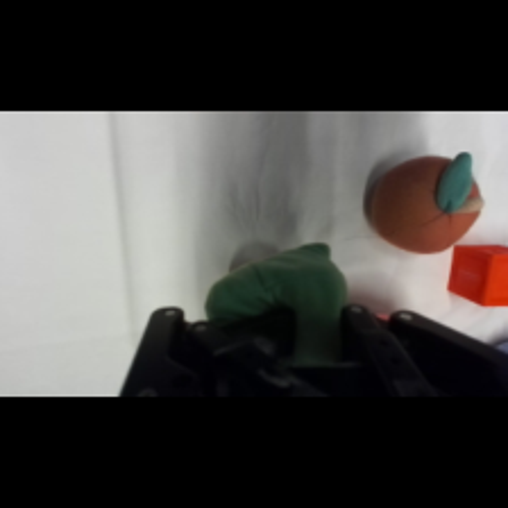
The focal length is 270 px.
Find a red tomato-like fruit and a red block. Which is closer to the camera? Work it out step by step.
Red tomato-like fruit: at (422, 205), depth ≈ 24.8 cm
Red block: at (479, 273), depth ≈ 29.1 cm
Compare the depths: 24.8 < 29.1
Closer to the camera: red tomato-like fruit
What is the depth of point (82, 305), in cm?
32.4
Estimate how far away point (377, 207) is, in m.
0.281
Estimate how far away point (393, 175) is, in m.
0.271
